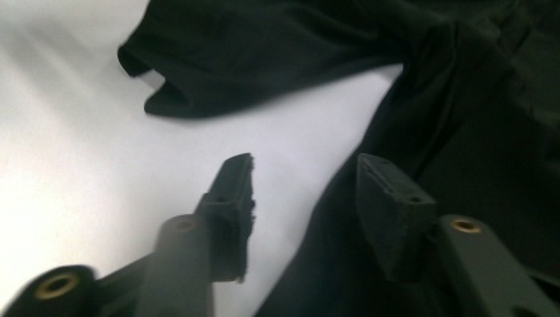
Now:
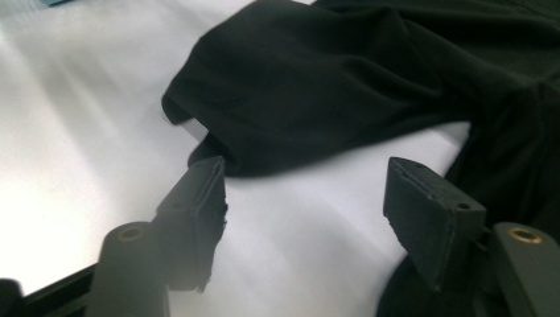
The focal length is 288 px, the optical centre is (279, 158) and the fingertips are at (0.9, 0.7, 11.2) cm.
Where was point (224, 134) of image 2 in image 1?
[180, 81]
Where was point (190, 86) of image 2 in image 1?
[149, 41]
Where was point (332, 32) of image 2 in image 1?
out of view
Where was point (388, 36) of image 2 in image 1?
out of view
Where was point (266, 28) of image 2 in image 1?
out of view
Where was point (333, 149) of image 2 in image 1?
[278, 91]
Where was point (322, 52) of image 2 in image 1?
[268, 1]
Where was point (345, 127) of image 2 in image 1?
[289, 70]
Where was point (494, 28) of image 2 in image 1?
out of view
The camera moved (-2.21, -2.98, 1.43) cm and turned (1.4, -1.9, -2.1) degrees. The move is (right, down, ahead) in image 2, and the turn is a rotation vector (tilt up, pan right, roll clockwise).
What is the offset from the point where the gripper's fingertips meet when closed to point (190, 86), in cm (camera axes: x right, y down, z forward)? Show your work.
Match in image 1: (149, 41)
Lens distortion: small
With the camera's turn undone = (149, 41) rotated by (-1.4, 1.9, 2.1) degrees = (166, 46)
Disparity in y = 46 - 86 = -40 px
Pixels from centre = 46 - 158 = -112 px
Depth = (focal length * move down - pixels from centre * move ahead) / disparity = (288 * (-2.98) - (-112) * 1.43) / (-40) = (-858.24 - (-160.16)) / (-40) = -698.08 / (-40) = 17.5 cm
Right of the camera = (x - centre x) * depth / focal length = (190 - 279) * 17.5 / 288 = -5.4 cm
Down from the camera = (y - centre y) * depth / focal length = (86 - 158) * 17.5 / 288 = -4.4 cm
From the fingertips = (right, down, depth) - fingertips = (-5.4, -4.4, 17.5) - (0.9, 0.7, 11.2) = (-6.3, -5.1, 6.3) cm
Would the fingertips close on that exact spot? no
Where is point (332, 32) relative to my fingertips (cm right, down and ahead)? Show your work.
Match in image 1: out of view, so can't triangulate
Estimated depth: about 16.6 cm
Right of the camera = (x - centre x) * depth / focal length = (332 - 279) * 16.6 / 288 = 3.1 cm
Down from the camera = (y - centre y) * depth / focal length = (32 - 158) * 16.6 / 288 = -7.3 cm
From the fingertips = (right, down, depth) - fingertips = (3.1, -7.3, 16.6) - (0.9, 0.7, 11.2) = (2.2, -8.0, 5.4) cm
Would the fingertips close on that exact spot? no
